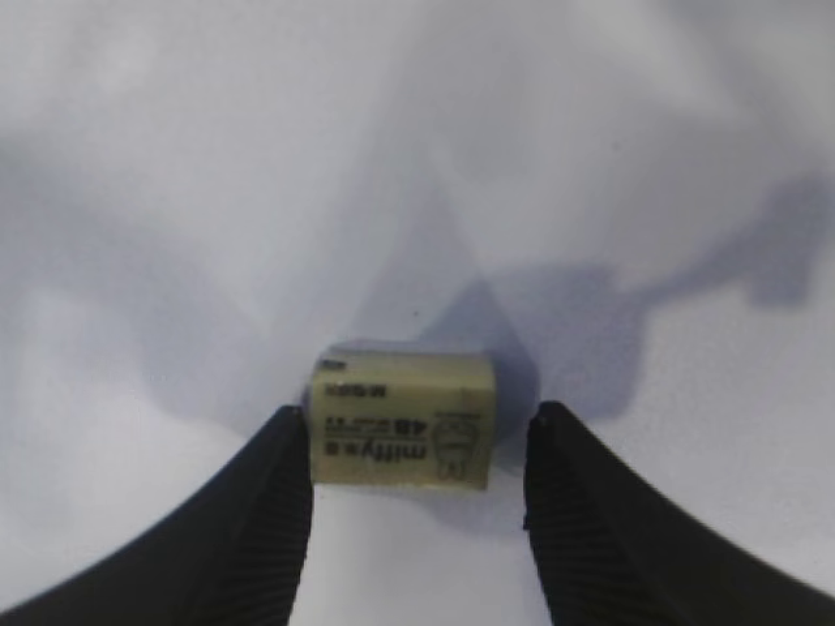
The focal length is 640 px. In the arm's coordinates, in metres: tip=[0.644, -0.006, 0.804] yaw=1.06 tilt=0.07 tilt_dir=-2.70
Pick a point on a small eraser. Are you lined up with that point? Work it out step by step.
Small eraser: pixel (402, 437)
Going straight down, the gripper lands at: (414, 423)
Gap right in the picture ≈ -0.001 m
Gap up in the picture ≈ 0.004 m
Picture right, in the arm's axes = (cos(yaw), sin(yaw)) = (cos(1.06), sin(1.06)) = (0.489, 0.872)
Picture up, in the arm's axes = (-sin(yaw), cos(yaw)) = (-0.872, 0.489)
Move = gap right · picture right + gap up · picture up = -0.001 · (0.489, 0.872) + 0.004 · (-0.872, 0.489) = (-0.004, 0.001) m
Goal = tip + move = (0.644, -0.006) + (-0.004, 0.001) = (0.640, -0.005) m
Distance to move = √((-0.004)² + 0.001²) = 0.004 m
Lined up (within 0.02 m)? 0.004 < 0.02, so yes
